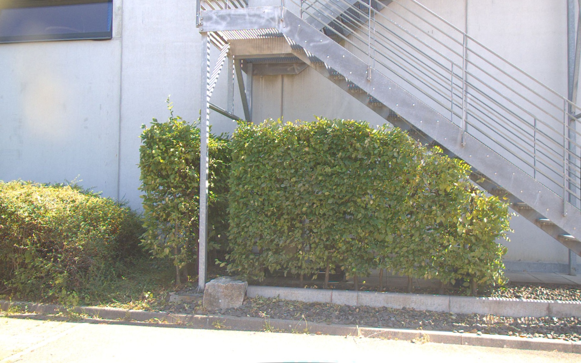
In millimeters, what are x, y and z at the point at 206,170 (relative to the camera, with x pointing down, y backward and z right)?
(-91, -5913, -1070)

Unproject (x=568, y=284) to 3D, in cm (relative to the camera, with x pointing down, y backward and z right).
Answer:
(122, -593, 332)

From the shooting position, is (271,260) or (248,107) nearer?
(271,260)

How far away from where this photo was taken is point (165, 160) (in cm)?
584

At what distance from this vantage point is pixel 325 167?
18.0 feet

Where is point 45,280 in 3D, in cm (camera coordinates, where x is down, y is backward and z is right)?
(117, -591, -302)

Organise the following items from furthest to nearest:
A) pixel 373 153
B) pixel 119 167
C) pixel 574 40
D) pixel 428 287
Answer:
pixel 119 167 > pixel 574 40 > pixel 428 287 > pixel 373 153

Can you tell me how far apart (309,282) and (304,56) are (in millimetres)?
2843

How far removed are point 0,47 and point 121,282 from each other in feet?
18.3

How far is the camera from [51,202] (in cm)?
598

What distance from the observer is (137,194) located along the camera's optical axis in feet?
27.5

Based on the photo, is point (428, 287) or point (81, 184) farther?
point (81, 184)

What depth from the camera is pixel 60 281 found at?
18.8ft

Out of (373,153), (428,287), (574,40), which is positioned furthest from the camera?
(574,40)

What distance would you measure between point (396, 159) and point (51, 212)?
4.17 meters

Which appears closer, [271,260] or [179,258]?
[271,260]

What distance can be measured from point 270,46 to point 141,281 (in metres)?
3.45

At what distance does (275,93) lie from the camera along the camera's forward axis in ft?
26.2

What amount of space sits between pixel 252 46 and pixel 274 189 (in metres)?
2.19

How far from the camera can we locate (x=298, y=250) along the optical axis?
20.6 feet

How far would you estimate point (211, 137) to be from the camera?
6.59 meters

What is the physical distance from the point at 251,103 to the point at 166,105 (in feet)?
5.11

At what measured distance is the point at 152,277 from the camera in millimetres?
6183
